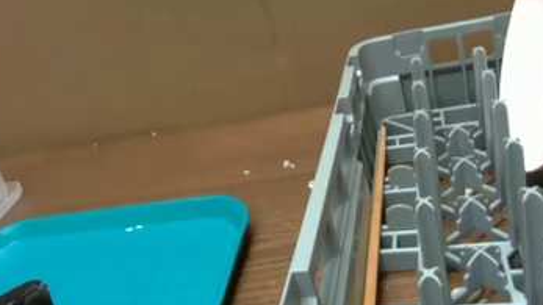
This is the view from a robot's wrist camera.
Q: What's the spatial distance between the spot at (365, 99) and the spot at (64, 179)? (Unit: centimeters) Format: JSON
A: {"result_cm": 40.9}
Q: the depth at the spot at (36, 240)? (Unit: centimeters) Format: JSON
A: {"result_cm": 53.2}
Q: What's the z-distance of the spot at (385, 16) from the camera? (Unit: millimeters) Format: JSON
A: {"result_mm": 572}
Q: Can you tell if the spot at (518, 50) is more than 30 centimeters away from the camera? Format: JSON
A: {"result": true}
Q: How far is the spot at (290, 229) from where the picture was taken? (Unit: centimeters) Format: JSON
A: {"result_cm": 43.5}
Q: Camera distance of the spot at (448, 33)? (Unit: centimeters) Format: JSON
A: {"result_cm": 46.8}
